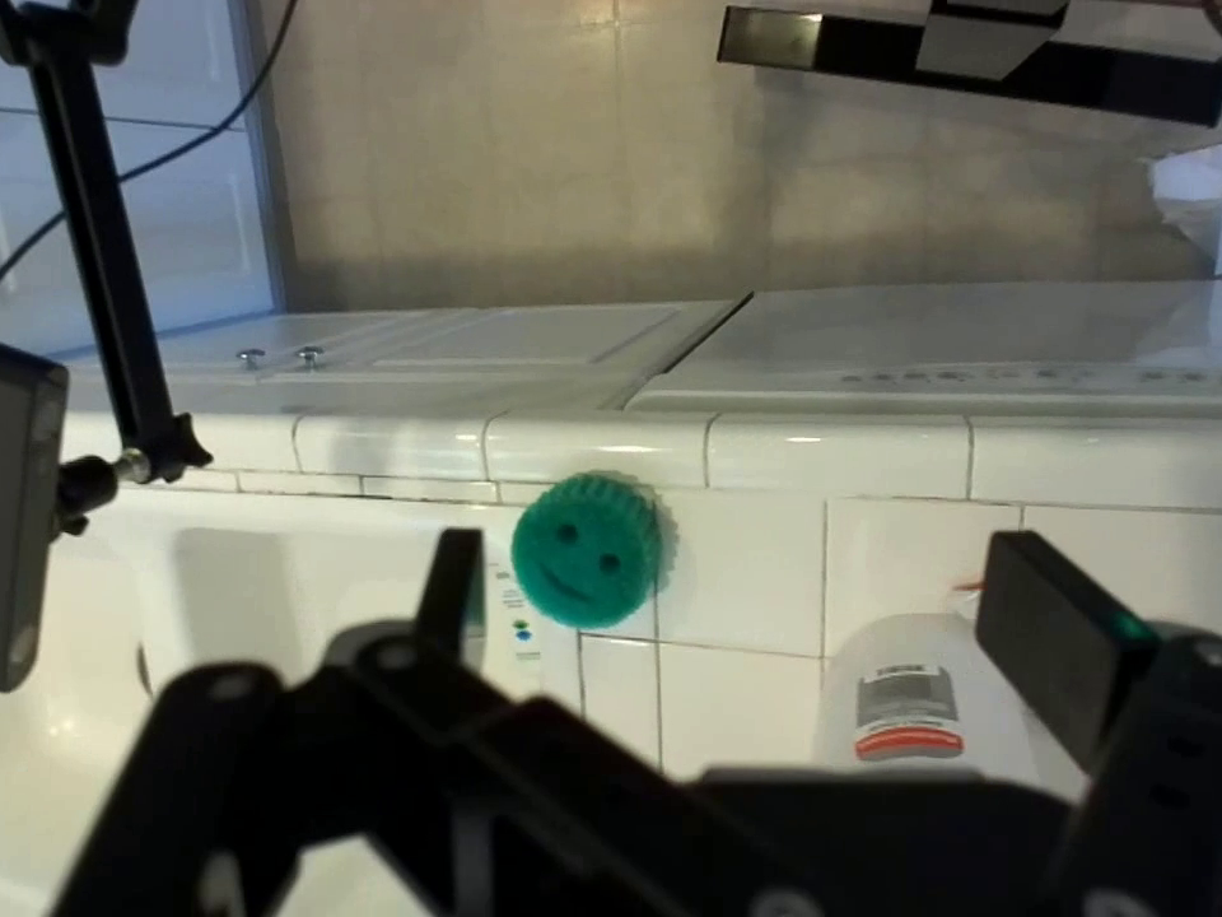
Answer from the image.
In this image, is the round green scrubber at (584,552) narrower than 6 cm?
no
Does the frosted pitcher at (931,713) or the tiled counter at (738,572) sit farther from the camera?
the tiled counter
How far away does the round green scrubber at (584,552) sit from the point where this was shot (cm)?
~61.3 cm
